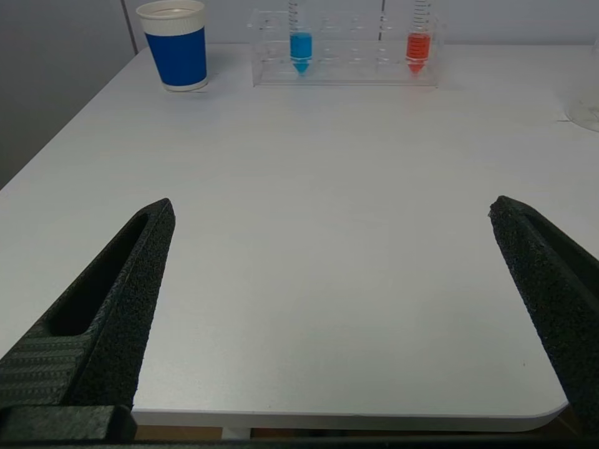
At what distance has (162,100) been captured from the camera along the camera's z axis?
501 mm

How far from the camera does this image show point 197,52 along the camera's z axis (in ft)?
1.609

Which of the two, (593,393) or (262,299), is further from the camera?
(262,299)

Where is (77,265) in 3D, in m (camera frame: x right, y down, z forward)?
(-0.161, 0.029, 0.292)

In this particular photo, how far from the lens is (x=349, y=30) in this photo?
64.2 cm

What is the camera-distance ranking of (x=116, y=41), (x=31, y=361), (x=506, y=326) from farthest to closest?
(x=116, y=41) → (x=506, y=326) → (x=31, y=361)

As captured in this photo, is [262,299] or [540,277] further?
[262,299]

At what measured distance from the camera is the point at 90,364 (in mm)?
70

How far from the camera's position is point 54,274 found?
287mm

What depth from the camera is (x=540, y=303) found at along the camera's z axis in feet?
0.310

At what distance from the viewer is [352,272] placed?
27.9cm

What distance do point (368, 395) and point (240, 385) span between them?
69mm

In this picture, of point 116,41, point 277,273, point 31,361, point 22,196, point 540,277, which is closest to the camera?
point 31,361

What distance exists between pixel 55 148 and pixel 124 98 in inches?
4.83

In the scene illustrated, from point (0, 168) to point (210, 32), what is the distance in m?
0.646

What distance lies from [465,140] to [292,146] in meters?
0.178

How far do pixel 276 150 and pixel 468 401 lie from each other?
0.277 m

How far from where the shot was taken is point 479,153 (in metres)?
0.392

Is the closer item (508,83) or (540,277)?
(540,277)

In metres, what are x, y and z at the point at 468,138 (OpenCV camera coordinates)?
(0.176, -0.089, 0.413)

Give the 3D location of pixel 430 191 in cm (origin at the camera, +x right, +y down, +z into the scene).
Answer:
(11.3, -2.8, 34.6)

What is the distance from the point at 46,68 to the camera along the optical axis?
2.478 ft
